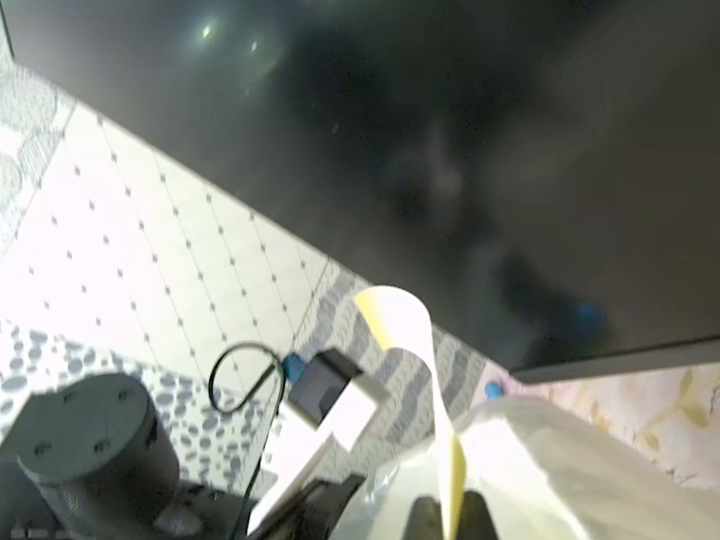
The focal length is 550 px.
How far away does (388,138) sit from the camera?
0.23m

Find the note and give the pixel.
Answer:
(402, 322)

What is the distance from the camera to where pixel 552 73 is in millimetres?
163

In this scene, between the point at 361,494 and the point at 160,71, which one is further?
the point at 361,494

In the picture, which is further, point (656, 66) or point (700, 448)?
point (700, 448)

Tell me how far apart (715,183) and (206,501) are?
0.31 metres

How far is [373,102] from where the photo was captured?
0.21 meters

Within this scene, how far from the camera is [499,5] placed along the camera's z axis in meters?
0.15

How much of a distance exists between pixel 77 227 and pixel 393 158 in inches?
23.30

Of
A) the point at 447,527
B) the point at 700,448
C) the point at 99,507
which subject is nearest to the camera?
the point at 447,527

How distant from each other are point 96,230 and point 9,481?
455 mm

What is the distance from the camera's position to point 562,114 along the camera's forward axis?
0.17 m

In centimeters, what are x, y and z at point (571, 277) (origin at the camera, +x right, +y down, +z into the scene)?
(10.2, 0.3, 25.5)

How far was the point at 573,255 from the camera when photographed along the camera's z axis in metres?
0.24

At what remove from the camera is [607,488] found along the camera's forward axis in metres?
0.20

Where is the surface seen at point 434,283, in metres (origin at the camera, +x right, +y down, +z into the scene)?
(0.046, 0.006, 0.326)

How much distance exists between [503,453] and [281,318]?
572mm

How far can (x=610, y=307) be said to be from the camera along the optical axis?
26.0 cm
